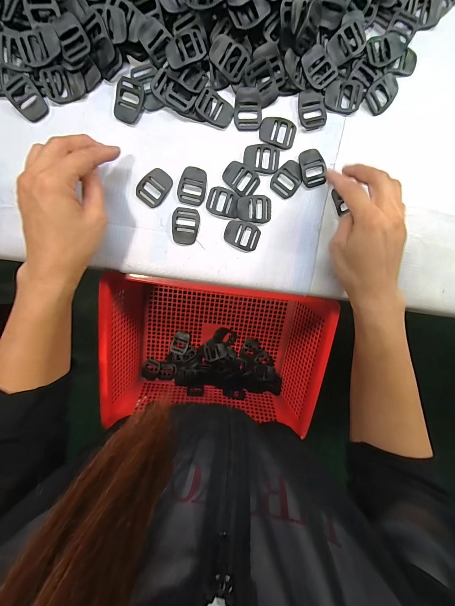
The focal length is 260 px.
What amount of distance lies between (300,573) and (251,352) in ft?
1.008

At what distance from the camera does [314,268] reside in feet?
0.988

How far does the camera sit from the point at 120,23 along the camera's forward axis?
0.810 feet

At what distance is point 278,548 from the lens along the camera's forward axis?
0.567ft

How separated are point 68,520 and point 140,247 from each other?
230mm

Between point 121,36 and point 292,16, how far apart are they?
0.537ft

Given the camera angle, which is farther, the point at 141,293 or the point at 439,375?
the point at 439,375

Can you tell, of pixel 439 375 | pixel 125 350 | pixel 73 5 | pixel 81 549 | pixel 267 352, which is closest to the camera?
pixel 81 549

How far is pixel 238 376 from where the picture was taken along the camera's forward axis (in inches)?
18.22

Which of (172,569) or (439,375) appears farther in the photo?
(439,375)

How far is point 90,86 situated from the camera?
0.265m

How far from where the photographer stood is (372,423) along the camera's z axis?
0.891 ft

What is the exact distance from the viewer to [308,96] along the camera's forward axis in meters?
0.277

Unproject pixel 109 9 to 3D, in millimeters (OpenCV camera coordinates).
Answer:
(-110, -274, 243)

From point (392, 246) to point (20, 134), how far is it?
38.3 centimetres

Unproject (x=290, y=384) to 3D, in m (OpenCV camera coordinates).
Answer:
(0.105, 0.136, 0.437)

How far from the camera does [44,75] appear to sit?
256 millimetres

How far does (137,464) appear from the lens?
190 millimetres

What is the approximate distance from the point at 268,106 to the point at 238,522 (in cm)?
37.8

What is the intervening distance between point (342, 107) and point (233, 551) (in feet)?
1.342

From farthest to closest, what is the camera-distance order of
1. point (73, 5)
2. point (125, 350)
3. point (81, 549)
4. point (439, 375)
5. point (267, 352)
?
point (439, 375) → point (267, 352) → point (125, 350) → point (73, 5) → point (81, 549)

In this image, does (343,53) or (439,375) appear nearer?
(343,53)

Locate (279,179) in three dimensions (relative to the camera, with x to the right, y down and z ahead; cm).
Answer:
(5.8, -13.5, 28.6)
